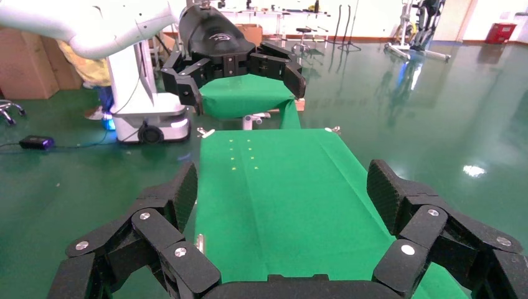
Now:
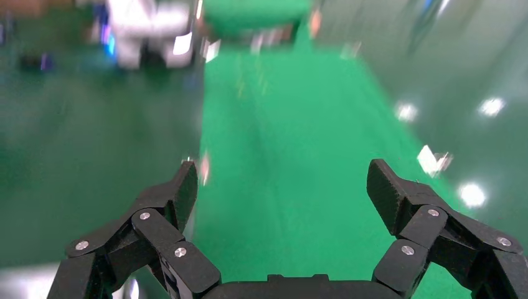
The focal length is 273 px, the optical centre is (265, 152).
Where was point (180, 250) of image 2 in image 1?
on the gripper
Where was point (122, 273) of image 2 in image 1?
on the gripper
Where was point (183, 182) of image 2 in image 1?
on the gripper
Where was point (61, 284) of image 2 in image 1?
on the gripper
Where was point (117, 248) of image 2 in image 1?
on the gripper
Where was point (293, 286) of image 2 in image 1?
on the gripper
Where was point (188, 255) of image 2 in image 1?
on the gripper
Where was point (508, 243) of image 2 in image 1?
on the gripper
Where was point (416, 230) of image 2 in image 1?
on the gripper
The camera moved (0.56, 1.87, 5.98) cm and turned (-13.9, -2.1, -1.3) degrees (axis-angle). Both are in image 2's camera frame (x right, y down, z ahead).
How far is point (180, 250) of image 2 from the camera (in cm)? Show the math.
In image 1: it moves with the camera, so can't triangulate
Estimated depth ~ 8.3 cm
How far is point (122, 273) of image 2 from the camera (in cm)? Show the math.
In image 1: it moves with the camera, so can't triangulate
Estimated depth ~ 9.6 cm
